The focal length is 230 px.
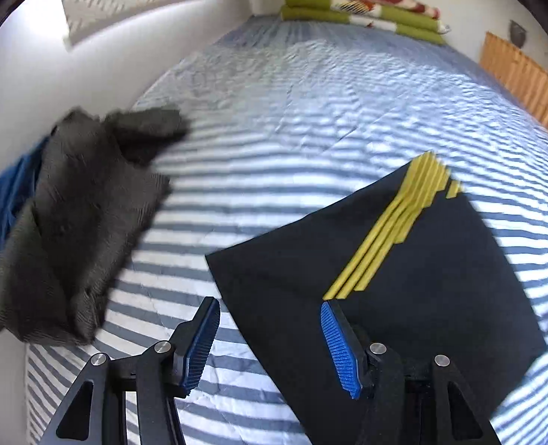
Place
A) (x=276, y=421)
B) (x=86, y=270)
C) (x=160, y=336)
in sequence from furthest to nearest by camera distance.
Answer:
(x=86, y=270) > (x=160, y=336) > (x=276, y=421)

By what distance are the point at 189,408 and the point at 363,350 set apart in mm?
137

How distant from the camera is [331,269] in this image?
0.536 ft

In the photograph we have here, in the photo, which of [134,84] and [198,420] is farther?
[134,84]

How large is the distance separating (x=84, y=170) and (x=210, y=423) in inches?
9.98

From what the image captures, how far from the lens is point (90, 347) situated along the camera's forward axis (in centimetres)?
14.2

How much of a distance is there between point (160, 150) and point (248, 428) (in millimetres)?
316

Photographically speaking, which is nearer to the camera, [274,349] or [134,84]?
[274,349]

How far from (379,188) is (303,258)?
0.095 meters

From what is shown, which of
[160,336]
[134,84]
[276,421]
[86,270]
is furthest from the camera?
[134,84]

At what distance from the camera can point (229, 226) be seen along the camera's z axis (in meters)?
0.197

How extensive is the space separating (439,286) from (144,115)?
1.262ft

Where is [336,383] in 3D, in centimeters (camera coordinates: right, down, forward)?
(4.1, 10.4, 12.0)

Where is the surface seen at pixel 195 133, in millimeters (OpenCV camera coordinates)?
(-103, -119, 278)

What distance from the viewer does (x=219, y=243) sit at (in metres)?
0.190

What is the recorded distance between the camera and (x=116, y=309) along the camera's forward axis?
6.48 inches

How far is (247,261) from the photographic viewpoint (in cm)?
17.6

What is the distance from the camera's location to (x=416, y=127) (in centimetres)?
25.2

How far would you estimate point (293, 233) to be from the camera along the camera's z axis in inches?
7.20

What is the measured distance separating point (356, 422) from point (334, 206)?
0.168 m

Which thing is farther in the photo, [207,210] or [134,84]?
[134,84]

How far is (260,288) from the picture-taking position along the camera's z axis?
0.535ft

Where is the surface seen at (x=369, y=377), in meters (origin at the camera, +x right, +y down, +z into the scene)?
(0.032, 0.050, 0.058)
